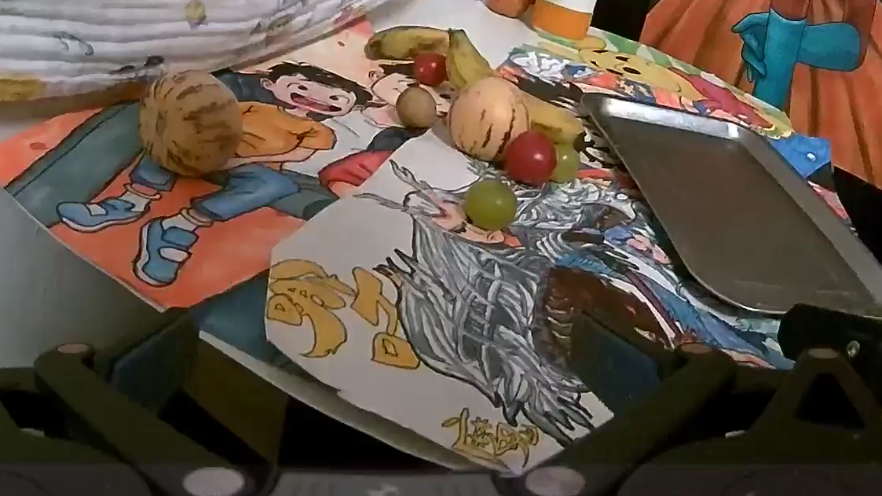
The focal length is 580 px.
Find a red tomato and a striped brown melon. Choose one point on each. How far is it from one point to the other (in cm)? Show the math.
Red tomato: pixel (533, 154), depth ≈ 33.5 cm
Striped brown melon: pixel (489, 112), depth ≈ 34.6 cm
Difference in the image plane ≈ 3.5 cm
Depth difference = 34.6 − 33.5 = 1.1 cm
Total distance = √(difference in the image plane² + depth difference²) = √(3.5² + 1.1²) = 3.7 cm
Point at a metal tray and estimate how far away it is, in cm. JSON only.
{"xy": [752, 232], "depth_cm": 35.2}
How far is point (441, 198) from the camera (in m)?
0.31
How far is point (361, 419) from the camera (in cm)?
17.3
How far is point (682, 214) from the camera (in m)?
0.36
